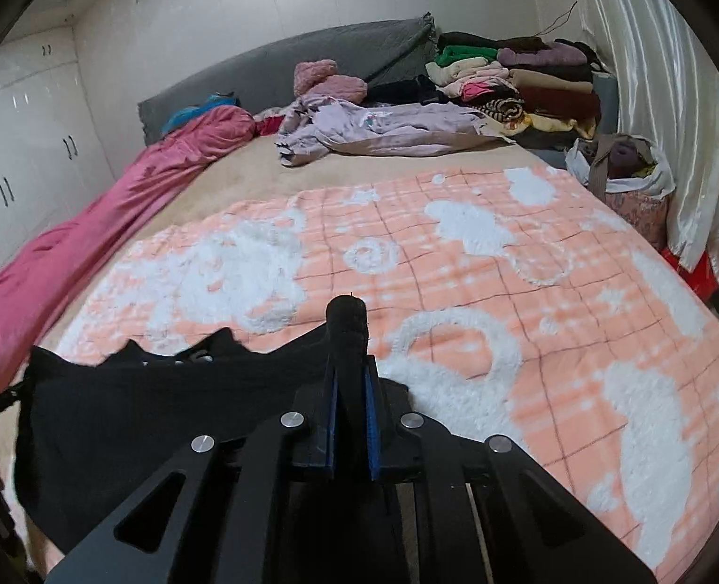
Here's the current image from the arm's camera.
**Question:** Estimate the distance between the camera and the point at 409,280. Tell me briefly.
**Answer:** The point at 409,280 sits 270 mm from the camera.

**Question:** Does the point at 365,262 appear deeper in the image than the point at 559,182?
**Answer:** No.

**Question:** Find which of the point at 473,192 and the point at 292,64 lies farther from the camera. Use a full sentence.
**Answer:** Between the point at 473,192 and the point at 292,64, the greater distance from the camera belongs to the point at 292,64.

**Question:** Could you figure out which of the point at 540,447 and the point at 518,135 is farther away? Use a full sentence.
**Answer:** Looking at the point at 540,447 and the point at 518,135, the one further back is the point at 518,135.

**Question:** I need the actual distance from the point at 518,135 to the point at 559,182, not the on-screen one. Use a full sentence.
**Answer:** The distance of the point at 518,135 from the point at 559,182 is about 956 mm.

